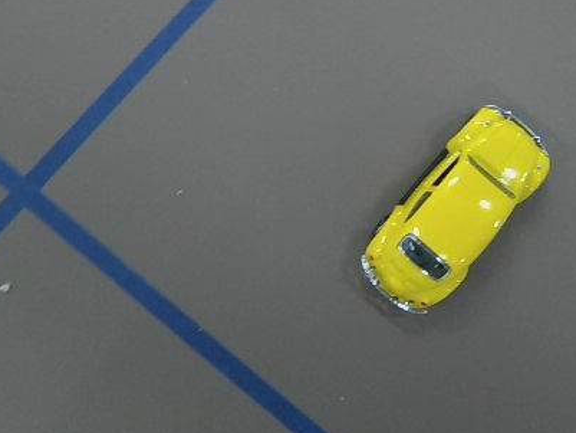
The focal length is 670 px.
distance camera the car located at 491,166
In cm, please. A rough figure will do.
around 32 cm
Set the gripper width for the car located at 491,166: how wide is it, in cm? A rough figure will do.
around 5 cm
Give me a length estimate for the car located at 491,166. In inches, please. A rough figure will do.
around 4 in
